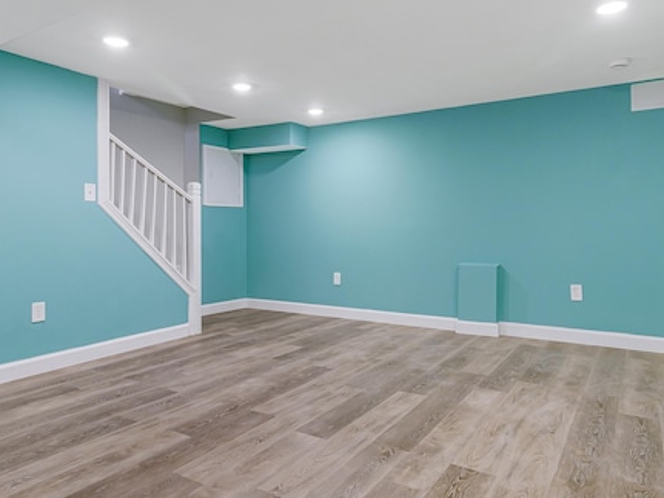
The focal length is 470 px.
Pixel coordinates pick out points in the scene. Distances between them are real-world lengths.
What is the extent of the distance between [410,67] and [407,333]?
2410 millimetres

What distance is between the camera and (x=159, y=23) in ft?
8.74

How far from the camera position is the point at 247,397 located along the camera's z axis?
110 inches

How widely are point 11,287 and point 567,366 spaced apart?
12.7 feet

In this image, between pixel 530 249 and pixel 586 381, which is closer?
pixel 586 381

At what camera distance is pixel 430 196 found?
187 inches

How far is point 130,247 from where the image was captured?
383 cm

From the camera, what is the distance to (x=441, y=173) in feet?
15.3

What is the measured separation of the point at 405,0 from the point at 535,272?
280 cm

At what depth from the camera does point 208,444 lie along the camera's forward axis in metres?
2.18

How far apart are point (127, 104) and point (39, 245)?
167 cm

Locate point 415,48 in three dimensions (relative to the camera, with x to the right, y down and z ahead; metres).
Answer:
(0.55, -1.32, 3.02)

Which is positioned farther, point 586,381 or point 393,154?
point 393,154

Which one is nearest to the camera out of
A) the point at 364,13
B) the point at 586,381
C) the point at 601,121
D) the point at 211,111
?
the point at 364,13

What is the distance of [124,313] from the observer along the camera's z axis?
382cm

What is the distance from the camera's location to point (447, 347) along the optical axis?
395 cm

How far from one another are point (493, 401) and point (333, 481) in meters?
1.26

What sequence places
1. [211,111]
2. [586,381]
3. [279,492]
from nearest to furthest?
1. [279,492]
2. [586,381]
3. [211,111]

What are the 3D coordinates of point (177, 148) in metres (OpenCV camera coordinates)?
(-1.60, -1.05, 4.86)

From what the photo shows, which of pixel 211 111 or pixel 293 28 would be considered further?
pixel 211 111

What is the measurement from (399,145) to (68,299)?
3.34 meters

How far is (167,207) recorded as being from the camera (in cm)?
440

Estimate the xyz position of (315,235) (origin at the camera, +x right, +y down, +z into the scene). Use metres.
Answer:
(-0.19, -0.17, 5.46)
